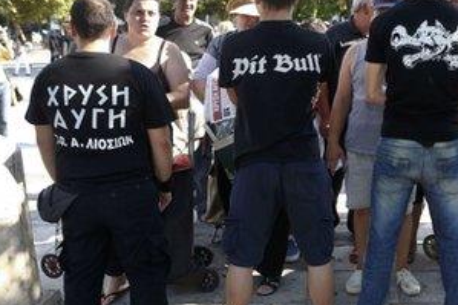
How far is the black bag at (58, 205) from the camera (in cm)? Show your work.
Endpoints: (65, 187), (41, 219)
Real size ≈ 18.7 cm
Size in pixels = sqrt((65 - 41)^2 + (219 - 187)^2) = 40 px
Focal length ≈ 670 px
Depth = focal length * real size / size in pixels = 670 * 18.7 / 40 = 313.2 cm
